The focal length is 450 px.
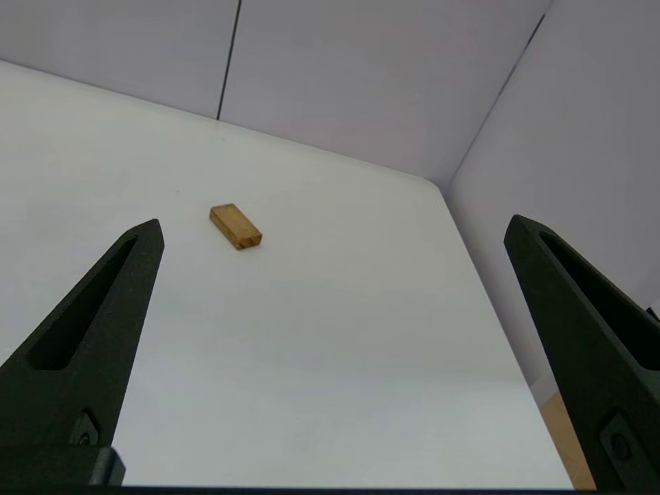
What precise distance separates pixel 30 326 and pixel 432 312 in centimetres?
36.2

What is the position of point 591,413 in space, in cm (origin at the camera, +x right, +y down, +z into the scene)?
(5.0, 3.2, 8.9)

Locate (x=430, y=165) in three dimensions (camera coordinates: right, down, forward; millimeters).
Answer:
(155, -128, 709)

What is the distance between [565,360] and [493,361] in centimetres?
36.4

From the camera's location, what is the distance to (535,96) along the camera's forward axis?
56.8 cm

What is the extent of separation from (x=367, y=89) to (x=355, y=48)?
59 mm

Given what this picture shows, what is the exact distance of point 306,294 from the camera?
0.429 metres

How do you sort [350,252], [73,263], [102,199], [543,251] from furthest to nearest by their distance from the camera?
[350,252] → [102,199] → [73,263] → [543,251]

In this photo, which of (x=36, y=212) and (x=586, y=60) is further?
(x=586, y=60)

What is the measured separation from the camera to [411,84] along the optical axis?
0.634 m

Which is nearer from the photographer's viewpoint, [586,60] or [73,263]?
[73,263]

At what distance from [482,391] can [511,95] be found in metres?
0.412

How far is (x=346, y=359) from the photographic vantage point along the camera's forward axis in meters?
0.380

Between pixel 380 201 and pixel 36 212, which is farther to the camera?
pixel 380 201

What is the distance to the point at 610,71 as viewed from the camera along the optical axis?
463 millimetres

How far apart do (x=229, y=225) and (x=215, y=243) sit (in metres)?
0.024

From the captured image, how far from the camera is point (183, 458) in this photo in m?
0.270

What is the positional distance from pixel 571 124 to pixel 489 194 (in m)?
0.139

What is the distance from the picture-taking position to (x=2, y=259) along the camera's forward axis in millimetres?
344

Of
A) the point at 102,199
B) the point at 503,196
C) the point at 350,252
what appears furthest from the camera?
the point at 503,196

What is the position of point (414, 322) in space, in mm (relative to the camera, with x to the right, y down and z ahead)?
(82, 74, 446)

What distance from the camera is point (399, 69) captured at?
62.0 centimetres

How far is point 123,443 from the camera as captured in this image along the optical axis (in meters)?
0.265
